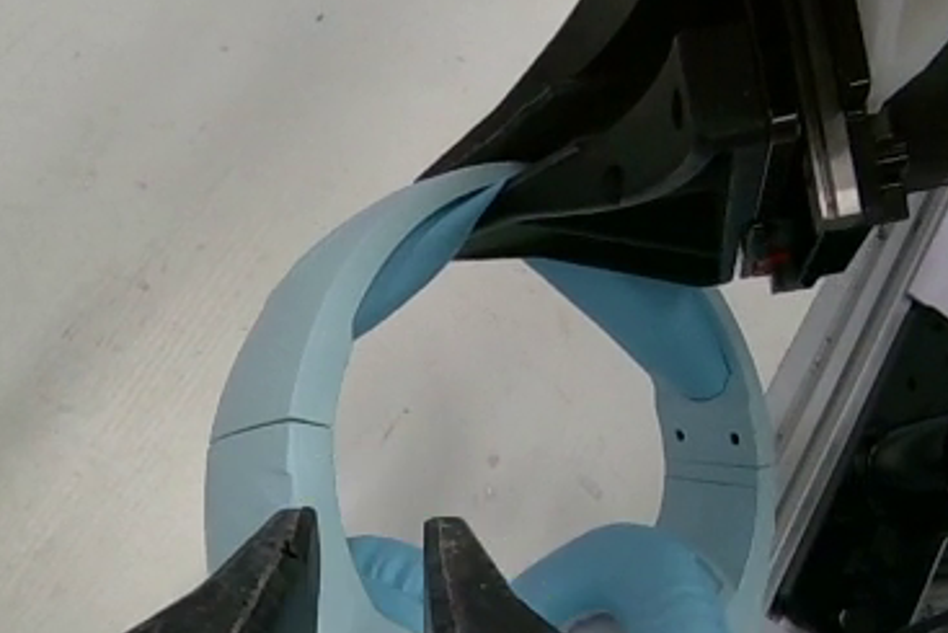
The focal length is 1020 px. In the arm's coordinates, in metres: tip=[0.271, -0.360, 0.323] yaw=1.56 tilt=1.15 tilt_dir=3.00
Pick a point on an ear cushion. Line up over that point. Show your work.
Ear cushion: at (634, 574)
Where the gripper would land: (189, 629)
Offset right in the picture ≈ 0.111 m
Offset up in the picture ≈ 0.009 m
Picture right, in the arm's axes = (cos(yaw), sin(yaw)) = (cos(1.56), sin(1.56)) = (0.011, 1.000)
Picture up, in the arm's axes = (-sin(yaw), cos(yaw)) = (-1.000, 0.011)
Move = offset right × picture right + offset up × picture up = 0.111 × (0.011, 1.000) + 0.009 × (-1.000, 0.011) = (-0.008, 0.111) m
Goal = tip + move = (0.271, -0.360) + (-0.008, 0.111) = (0.263, -0.249) m
Distance to move = √((-0.008)² + 0.111²) = 0.111 m
Lined up to begin with (within 0.02 m)? 0.111 ≥ 0.02, so no
